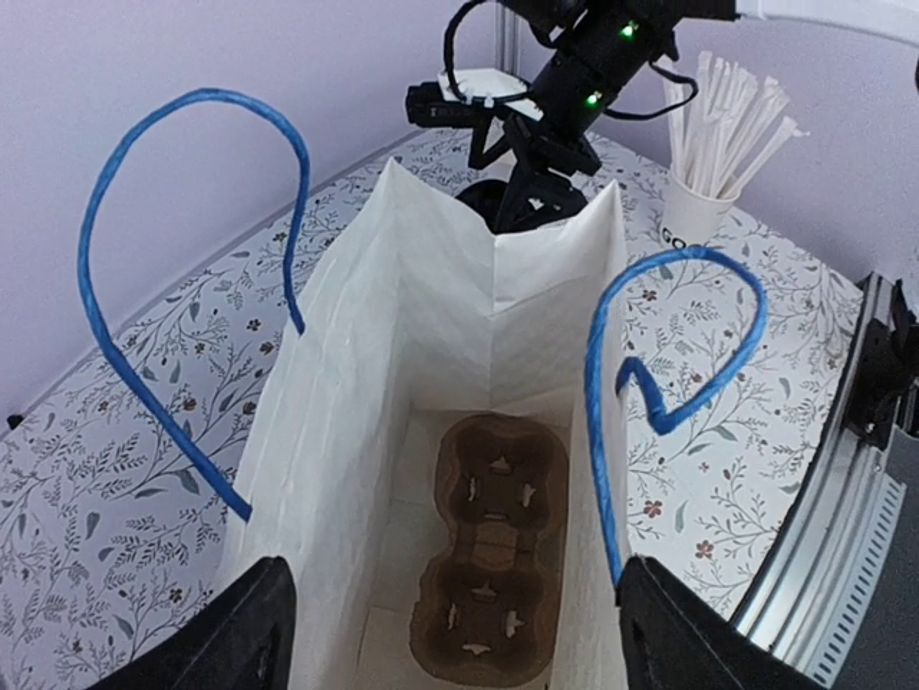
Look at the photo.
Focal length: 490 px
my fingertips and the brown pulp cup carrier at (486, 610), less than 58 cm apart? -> Yes
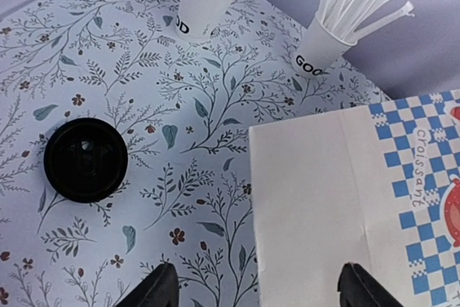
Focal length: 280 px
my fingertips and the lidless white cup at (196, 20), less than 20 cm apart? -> No
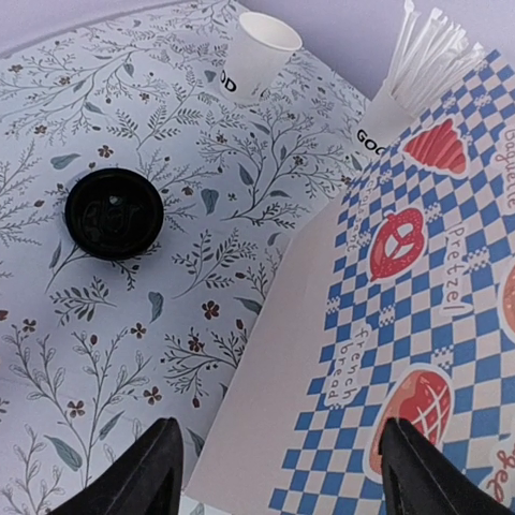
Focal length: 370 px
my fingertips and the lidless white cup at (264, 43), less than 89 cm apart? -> Yes
